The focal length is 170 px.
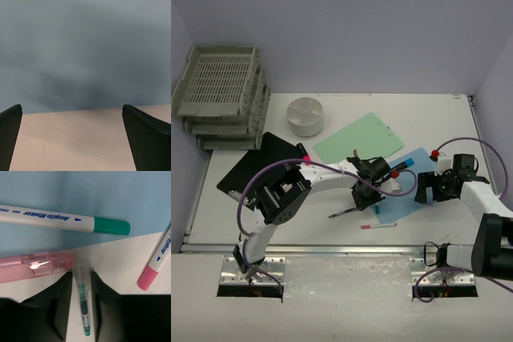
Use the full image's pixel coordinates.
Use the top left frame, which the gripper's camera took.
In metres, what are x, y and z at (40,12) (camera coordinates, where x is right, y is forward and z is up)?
(-0.042, 0.155, 0.069)

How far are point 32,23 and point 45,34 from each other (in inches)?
0.66

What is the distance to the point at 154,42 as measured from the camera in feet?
0.489

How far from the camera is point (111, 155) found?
0.648 feet

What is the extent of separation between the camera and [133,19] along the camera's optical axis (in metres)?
0.146

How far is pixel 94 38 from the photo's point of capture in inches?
6.14

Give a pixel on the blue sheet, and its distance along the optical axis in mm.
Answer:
[63, 43], 162 mm

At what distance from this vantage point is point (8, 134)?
116mm

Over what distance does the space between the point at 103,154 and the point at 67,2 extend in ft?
0.546

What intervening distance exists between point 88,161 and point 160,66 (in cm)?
13.6

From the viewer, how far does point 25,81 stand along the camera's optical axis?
18.2 centimetres

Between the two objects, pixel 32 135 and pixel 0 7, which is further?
pixel 32 135

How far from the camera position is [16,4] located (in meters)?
0.156

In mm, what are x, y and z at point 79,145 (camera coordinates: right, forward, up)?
(-8, 200, -70)

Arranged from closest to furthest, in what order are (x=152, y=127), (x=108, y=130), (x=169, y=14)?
(x=152, y=127), (x=169, y=14), (x=108, y=130)

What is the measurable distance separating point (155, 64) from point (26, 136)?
16.8 cm

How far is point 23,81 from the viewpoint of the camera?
183 millimetres

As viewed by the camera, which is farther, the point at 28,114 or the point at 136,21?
the point at 28,114
